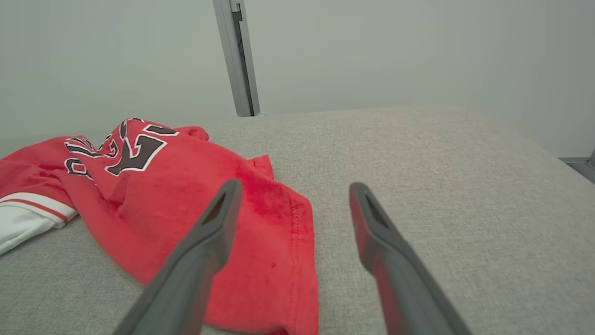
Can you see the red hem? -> Yes.
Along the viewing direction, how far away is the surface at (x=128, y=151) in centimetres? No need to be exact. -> 24 centimetres.
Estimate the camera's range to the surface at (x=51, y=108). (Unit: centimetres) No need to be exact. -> 73 centimetres.
